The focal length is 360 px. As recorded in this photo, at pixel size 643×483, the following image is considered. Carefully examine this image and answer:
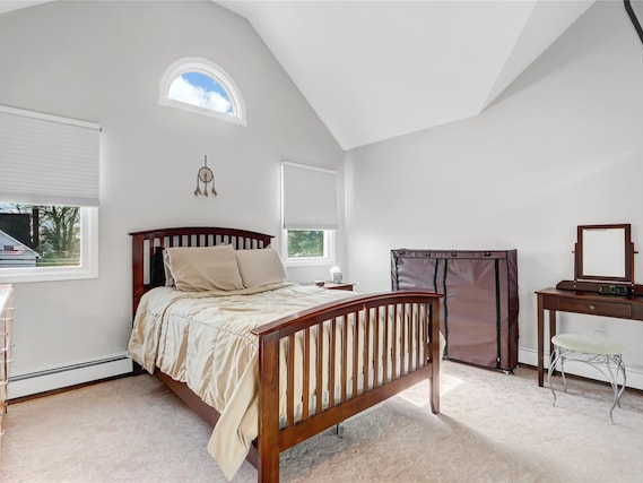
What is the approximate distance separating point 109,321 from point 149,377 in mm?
607

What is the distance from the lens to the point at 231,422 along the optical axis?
153 cm

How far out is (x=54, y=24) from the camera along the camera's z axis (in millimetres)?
2754

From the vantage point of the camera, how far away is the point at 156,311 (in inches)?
105

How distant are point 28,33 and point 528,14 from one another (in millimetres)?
3852

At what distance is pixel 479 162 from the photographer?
3.83 meters

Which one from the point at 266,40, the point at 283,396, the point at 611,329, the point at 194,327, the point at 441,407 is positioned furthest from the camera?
the point at 266,40

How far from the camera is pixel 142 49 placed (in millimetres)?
3252

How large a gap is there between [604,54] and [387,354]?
10.3 feet

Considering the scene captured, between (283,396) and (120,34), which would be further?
(120,34)

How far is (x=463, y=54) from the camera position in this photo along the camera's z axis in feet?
10.9

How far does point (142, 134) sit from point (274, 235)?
1.79 meters

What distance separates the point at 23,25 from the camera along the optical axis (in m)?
2.61

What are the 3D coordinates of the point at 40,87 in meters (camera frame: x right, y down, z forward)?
(-2.21, -1.21, 2.69)

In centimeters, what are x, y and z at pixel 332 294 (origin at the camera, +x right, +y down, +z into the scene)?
(9, 45, 298)

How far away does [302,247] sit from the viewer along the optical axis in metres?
4.79

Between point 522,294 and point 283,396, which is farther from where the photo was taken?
point 522,294

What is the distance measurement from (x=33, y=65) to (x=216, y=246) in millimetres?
2046

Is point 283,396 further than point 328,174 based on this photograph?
No

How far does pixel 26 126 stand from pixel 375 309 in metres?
2.91

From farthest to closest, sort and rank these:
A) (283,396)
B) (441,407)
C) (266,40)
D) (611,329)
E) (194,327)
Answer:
(266,40)
(611,329)
(441,407)
(194,327)
(283,396)

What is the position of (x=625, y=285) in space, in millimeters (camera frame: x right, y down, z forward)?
(2382, 347, 2897)

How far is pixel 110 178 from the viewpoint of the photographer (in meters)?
3.04
